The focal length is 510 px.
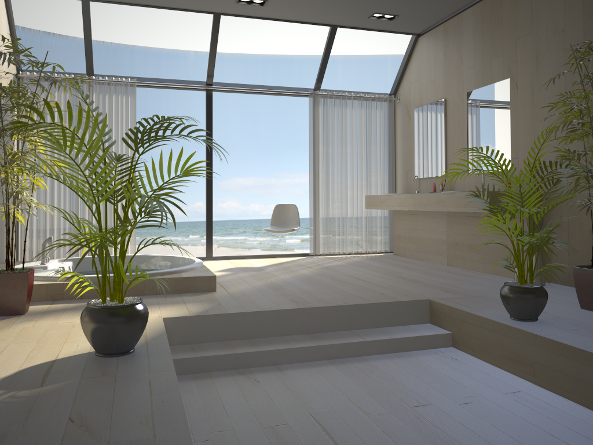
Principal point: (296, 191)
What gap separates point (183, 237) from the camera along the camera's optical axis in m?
16.1

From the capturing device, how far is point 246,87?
6.31 meters

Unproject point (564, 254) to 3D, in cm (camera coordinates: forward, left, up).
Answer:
(419, -219, -51)

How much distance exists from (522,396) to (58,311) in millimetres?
2752

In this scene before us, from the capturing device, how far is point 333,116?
6.53 metres

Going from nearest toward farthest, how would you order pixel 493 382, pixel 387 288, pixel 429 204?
pixel 493 382 < pixel 387 288 < pixel 429 204

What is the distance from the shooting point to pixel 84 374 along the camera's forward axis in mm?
2079

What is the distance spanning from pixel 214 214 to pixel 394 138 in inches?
407

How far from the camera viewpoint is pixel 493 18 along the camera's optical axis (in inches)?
198

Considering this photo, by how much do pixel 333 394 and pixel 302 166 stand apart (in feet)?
47.1

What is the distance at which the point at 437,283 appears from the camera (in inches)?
172

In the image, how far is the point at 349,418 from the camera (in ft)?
7.43

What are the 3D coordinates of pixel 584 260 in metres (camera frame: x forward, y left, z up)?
(4.00, -2.25, -0.54)

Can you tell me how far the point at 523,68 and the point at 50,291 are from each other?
4.33 meters

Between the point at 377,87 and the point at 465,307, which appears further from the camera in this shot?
the point at 377,87

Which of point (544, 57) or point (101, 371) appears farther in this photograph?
point (544, 57)

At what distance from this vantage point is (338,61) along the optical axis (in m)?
16.9

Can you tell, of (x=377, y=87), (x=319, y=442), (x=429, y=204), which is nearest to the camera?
(x=319, y=442)

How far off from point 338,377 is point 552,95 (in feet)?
10.0

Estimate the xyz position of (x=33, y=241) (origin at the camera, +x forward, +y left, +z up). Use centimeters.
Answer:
(547, 281, -53)

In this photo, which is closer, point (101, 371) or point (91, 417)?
point (91, 417)

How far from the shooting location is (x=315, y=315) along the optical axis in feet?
11.1

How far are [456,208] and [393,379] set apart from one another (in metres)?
2.34
